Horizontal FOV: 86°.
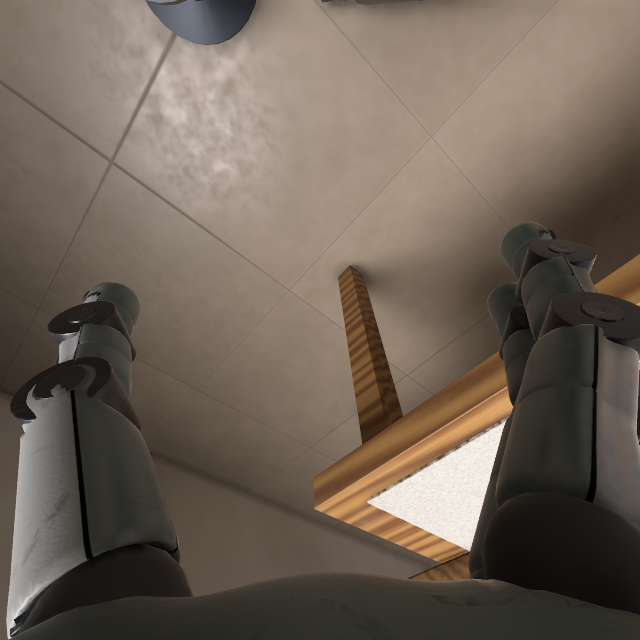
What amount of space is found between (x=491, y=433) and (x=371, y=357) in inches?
12.96

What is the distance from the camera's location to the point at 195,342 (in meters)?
1.254

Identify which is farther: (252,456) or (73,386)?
(252,456)

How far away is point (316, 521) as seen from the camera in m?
1.995

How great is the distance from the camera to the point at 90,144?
2.914 feet

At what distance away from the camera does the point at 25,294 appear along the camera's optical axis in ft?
3.698

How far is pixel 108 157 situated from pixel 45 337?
28.43 inches

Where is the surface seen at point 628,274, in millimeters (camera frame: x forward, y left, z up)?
(340, -306, 45)

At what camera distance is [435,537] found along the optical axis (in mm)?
567

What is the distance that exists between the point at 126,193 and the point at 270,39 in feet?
1.784

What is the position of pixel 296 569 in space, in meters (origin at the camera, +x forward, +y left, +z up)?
(1.718, 0.118, -1.249)

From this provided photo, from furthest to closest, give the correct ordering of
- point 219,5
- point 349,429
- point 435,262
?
point 349,429
point 435,262
point 219,5

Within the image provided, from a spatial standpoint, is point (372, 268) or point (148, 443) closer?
point (372, 268)

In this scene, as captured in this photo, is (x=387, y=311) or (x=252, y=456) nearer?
(x=387, y=311)

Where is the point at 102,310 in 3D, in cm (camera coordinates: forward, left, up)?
(10.6, 6.7, 0.3)

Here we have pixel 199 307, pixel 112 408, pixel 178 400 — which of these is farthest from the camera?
pixel 178 400

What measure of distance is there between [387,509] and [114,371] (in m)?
0.511

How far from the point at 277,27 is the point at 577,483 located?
99.9 cm

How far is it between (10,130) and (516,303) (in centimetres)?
122.7

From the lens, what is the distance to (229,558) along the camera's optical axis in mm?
1537

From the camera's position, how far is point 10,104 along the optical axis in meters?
0.836

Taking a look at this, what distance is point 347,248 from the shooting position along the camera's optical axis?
1.065 m

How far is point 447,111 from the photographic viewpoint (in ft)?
2.843
